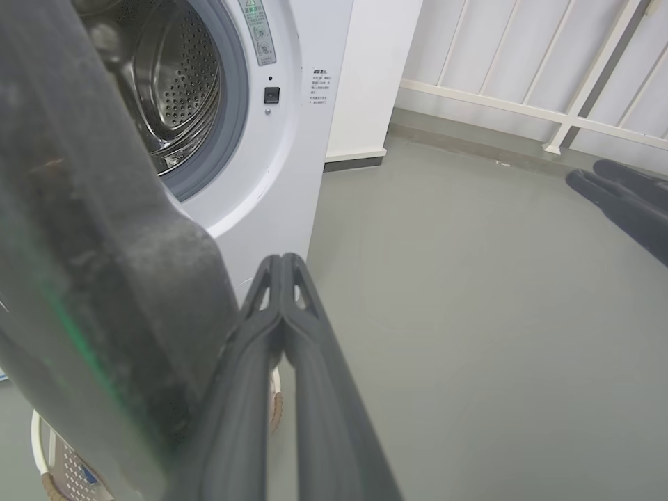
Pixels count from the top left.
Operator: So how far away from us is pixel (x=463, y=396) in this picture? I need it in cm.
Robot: About 70.7 centimetres.
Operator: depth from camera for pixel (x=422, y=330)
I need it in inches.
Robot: About 32.2 inches.
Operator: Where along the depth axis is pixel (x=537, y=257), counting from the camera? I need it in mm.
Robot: About 1115 millimetres.
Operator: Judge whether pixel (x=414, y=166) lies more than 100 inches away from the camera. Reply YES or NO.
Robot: NO.
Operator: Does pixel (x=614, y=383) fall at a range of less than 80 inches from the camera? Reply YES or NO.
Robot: YES.
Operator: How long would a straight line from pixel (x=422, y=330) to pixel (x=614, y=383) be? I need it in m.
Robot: About 0.425 metres.
